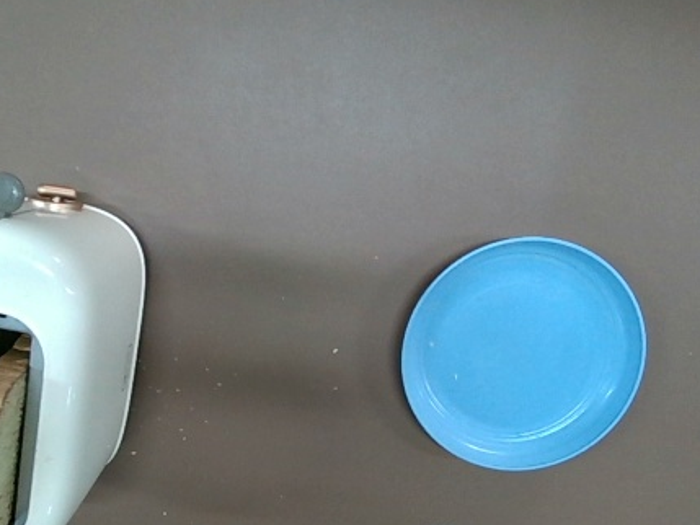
Question: If a pan meant to centre the toaster went the right way but far too far, which edge of the view would the toaster drift toward, right or left?
Answer: Right

Question: A card covers exactly one half of the image, right or left. Which half must it be if the toaster is showing?
Answer: Right

